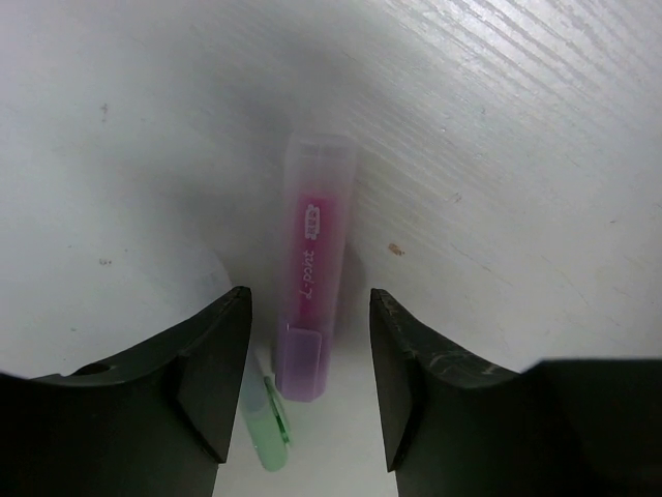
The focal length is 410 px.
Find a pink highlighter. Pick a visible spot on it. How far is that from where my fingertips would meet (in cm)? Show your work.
Where the fingertips would meet: pixel (308, 298), depth ≈ 14.9 cm
Pink highlighter: pixel (321, 161), depth ≈ 13.5 cm
Ahead = object depth - fingertip depth = 13.5 - 14.9 = -1.4 cm
Right of the fingertips ≈ 0.5 cm
Down from the fingertips ≈ -4.7 cm
Straight-line distance = √(ahead² + right² + down²) = √((-1.4)² + 0.5² + (-4.7)²) = 4.9 cm
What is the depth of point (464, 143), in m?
0.14
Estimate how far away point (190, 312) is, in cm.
18.0
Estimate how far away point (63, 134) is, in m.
0.14
